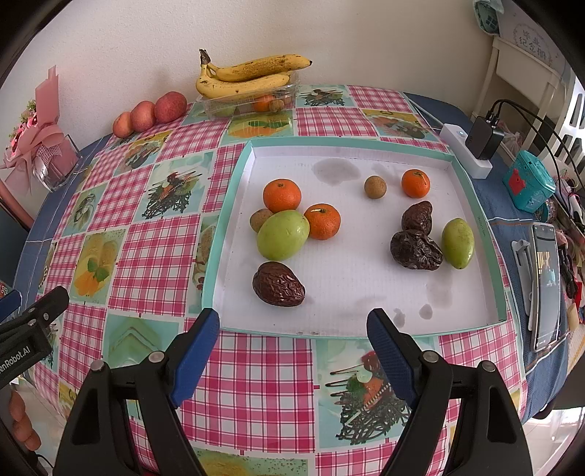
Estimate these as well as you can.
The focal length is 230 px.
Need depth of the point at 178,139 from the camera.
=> 13.4 inches
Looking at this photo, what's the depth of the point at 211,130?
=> 13.3 inches
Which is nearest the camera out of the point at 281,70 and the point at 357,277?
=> the point at 357,277
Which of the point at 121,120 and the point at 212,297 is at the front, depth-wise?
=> the point at 212,297
